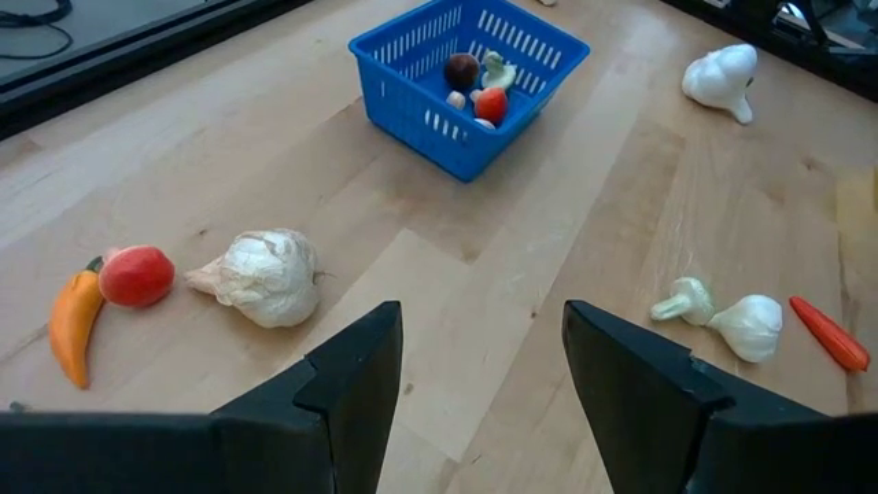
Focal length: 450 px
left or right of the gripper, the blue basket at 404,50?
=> left
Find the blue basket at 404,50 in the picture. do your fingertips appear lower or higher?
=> lower
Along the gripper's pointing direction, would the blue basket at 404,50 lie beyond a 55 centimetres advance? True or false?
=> false
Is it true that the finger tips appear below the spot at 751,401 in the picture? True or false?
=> false
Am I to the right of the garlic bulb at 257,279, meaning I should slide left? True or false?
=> true
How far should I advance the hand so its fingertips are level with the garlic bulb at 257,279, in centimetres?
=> 7.3 centimetres
